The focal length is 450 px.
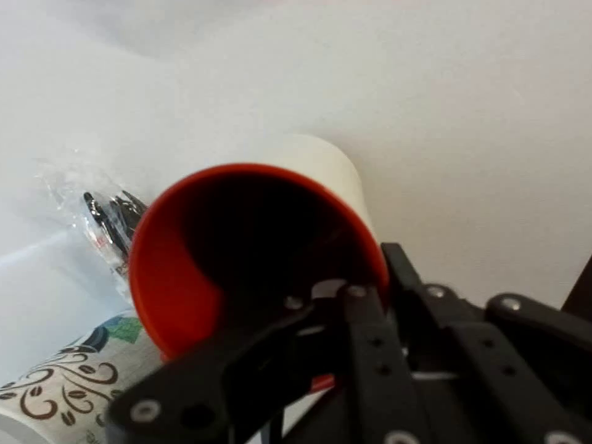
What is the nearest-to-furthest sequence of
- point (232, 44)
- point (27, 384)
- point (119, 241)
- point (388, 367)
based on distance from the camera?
point (388, 367)
point (27, 384)
point (232, 44)
point (119, 241)

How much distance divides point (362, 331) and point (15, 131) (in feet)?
0.917

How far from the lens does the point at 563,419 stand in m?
0.074

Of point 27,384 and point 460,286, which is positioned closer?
point 27,384

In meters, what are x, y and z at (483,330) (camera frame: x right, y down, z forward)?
(0.042, 0.024, 0.102)

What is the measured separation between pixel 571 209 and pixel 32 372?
28.4 centimetres

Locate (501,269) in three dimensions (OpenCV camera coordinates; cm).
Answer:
(11.2, 2.6, 25.1)

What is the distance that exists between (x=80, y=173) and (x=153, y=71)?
0.082 metres

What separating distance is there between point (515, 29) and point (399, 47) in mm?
54

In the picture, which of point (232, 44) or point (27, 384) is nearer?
point (27, 384)

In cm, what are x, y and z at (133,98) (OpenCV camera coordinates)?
(-9.6, -7.3, 26.5)

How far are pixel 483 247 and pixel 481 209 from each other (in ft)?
0.071

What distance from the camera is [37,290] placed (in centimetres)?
31.4

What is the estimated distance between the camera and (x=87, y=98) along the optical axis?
27.0cm

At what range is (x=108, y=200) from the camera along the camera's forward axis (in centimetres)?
27.5

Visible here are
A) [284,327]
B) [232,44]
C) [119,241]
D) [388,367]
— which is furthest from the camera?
[119,241]

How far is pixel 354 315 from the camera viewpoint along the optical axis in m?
0.113

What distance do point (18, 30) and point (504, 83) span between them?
27.5 centimetres

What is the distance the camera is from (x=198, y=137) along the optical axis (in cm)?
26.4

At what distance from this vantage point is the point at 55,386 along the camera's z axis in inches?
8.33

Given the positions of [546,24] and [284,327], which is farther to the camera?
[546,24]

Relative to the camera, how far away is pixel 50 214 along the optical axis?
0.296 meters

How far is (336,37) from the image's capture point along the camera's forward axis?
0.236m
